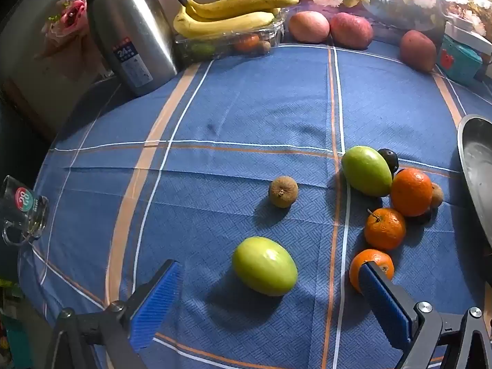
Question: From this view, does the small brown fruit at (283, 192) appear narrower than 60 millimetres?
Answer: yes

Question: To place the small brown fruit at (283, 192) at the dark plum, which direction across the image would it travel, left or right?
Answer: right

